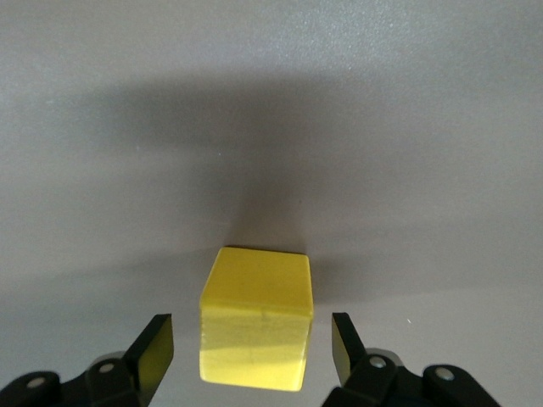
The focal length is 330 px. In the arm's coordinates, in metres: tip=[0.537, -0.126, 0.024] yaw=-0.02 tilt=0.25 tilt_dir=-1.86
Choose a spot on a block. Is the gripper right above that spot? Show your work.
Block: at (256, 326)
Spot straight below the gripper: (251, 324)
Offset right in the picture: about 0.005 m
Offset up in the picture: about 0.014 m
Picture right, in the arm's axes = (cos(yaw), sin(yaw)) = (cos(-0.02), sin(-0.02)) = (1.000, -0.020)
Picture up, in the arm's axes = (-sin(yaw), cos(yaw)) = (0.020, 1.000)
Move = offset right * picture right + offset up * picture up = 0.005 * (1.000, -0.020) + 0.014 * (0.020, 1.000) = (0.005, 0.014) m
New position = tip + move = (0.537, -0.126) + (0.005, 0.014) = (0.542, -0.112) m
Distance to move = sqrt(0.005^2 + 0.014^2) = 0.015 m
Lined up (within 0.02 m)? 0.015 < 0.02, so yes
